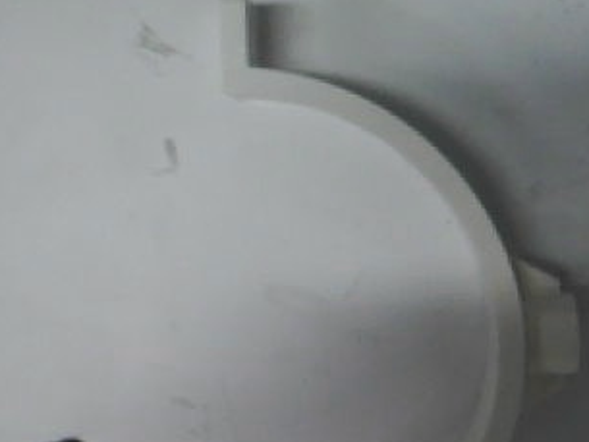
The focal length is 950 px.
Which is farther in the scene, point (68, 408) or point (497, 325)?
point (68, 408)

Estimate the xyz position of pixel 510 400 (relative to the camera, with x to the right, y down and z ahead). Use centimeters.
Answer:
(4.6, 3.8, 19.9)

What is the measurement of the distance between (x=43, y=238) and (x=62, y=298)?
14 mm

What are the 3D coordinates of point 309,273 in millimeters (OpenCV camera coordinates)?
(4, 12, 219)

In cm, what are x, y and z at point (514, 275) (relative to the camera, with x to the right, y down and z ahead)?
(4.9, 1.2, 20.9)

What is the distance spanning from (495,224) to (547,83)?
3.4 centimetres

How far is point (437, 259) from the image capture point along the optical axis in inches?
8.53

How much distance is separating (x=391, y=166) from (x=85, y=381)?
0.283ft

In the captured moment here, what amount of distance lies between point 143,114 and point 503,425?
106mm

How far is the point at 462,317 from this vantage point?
0.217 m

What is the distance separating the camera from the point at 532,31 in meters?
0.213

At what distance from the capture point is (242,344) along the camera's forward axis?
0.221 m

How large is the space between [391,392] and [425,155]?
0.056m

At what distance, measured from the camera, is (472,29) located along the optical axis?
214 mm

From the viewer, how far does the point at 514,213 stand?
21.5 centimetres

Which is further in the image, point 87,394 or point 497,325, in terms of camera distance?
point 87,394

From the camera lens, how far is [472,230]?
0.214 meters

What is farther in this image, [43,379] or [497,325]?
[43,379]

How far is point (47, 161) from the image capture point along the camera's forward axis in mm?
222

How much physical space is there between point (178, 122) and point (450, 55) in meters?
0.064

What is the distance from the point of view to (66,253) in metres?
0.223
